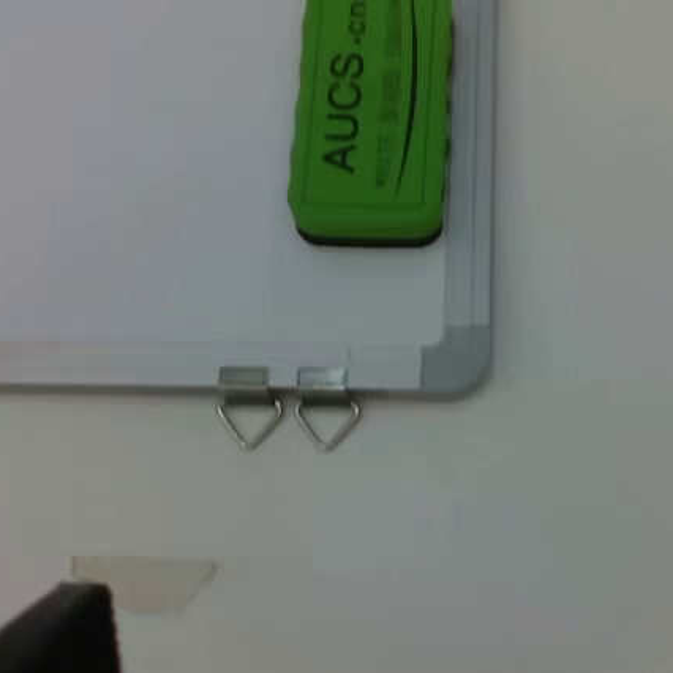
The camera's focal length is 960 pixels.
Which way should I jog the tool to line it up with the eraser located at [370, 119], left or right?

Left.

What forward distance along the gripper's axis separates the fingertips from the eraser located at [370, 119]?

28.4 centimeters.

